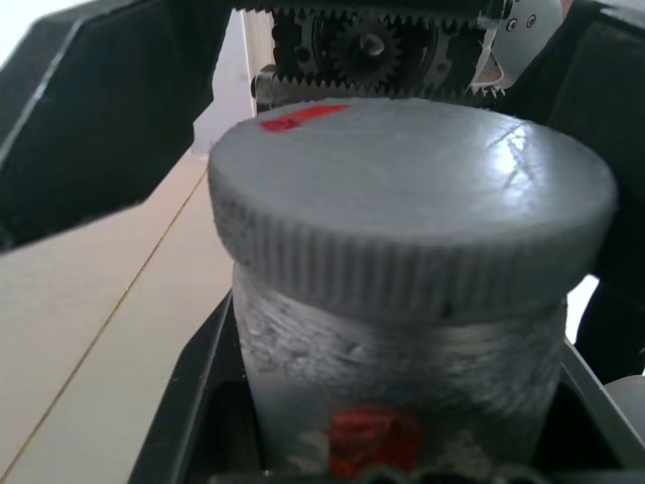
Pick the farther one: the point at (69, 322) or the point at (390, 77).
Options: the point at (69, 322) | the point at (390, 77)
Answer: the point at (69, 322)
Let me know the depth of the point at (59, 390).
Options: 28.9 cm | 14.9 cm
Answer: 28.9 cm
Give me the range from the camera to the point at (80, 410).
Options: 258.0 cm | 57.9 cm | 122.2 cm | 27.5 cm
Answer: 27.5 cm
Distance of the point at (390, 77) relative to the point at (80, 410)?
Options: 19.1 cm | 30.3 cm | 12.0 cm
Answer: 30.3 cm
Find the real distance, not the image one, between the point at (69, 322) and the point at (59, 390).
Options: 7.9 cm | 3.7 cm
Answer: 7.9 cm
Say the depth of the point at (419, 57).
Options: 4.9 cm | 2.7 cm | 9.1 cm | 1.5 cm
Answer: 9.1 cm
